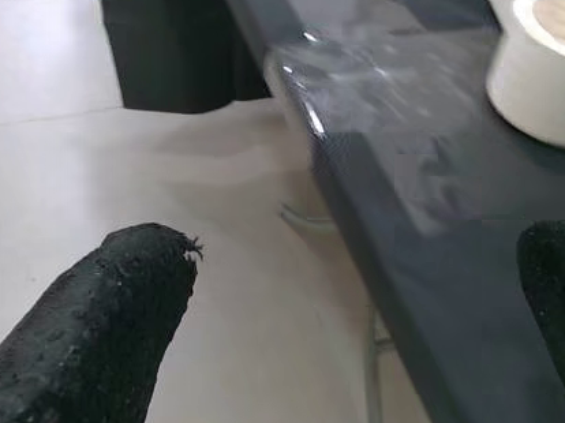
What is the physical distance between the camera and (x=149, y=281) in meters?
0.083

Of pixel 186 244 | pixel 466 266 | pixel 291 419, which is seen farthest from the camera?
pixel 291 419

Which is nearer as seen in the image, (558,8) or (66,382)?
(66,382)

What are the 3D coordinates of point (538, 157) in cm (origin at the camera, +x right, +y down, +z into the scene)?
(9.3, -2.0, 19.7)

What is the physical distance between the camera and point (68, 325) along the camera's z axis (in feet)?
0.225

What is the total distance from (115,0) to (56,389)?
0.874 metres

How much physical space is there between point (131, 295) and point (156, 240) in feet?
0.042

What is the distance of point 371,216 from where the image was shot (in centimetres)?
17.5

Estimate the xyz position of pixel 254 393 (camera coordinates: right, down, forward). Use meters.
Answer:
(-0.043, 0.284, 0.878)

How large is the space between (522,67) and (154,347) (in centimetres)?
16.9

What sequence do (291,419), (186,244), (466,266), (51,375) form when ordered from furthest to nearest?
(291,419)
(466,266)
(186,244)
(51,375)

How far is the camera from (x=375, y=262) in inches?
6.65

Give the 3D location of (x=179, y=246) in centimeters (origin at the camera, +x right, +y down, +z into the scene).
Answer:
(-1.7, 0.6, 9.5)

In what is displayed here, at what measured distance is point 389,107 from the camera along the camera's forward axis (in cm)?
20.6

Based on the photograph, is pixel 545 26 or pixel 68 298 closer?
pixel 68 298

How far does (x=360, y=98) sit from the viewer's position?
0.685ft

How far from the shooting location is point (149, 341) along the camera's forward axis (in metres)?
0.082

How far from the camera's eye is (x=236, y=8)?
0.860ft

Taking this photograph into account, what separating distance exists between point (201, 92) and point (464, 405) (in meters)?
0.862

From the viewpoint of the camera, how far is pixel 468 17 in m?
0.247

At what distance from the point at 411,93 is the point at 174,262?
5.85 inches

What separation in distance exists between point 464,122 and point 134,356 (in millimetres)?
164
